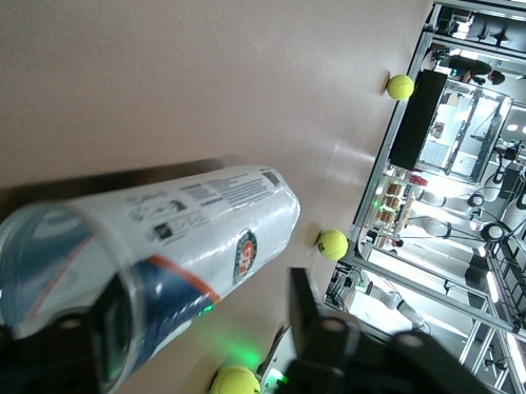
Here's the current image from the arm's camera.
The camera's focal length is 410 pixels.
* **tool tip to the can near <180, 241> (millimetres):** 30
